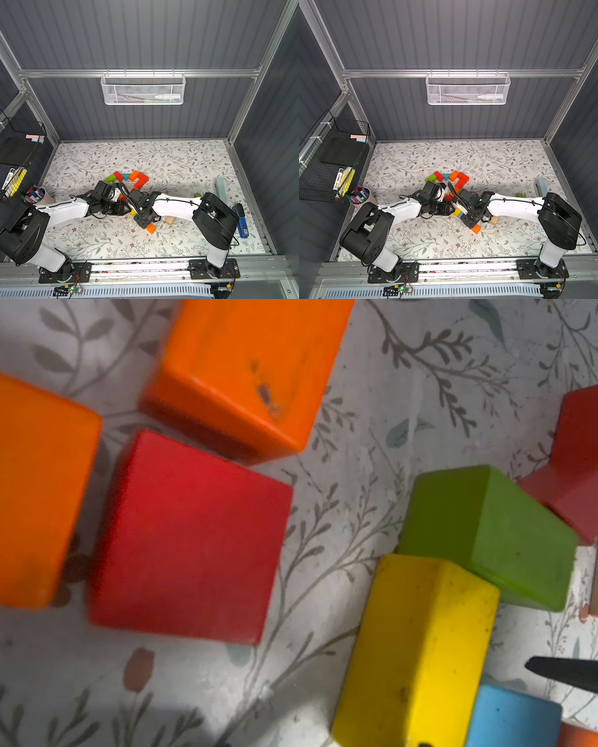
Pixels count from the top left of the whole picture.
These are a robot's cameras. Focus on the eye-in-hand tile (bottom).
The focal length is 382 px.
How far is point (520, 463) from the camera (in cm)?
17.1
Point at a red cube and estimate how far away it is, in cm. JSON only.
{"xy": [189, 538], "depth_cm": 6.5}
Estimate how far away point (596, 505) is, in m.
0.152
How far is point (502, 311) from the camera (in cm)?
15.7
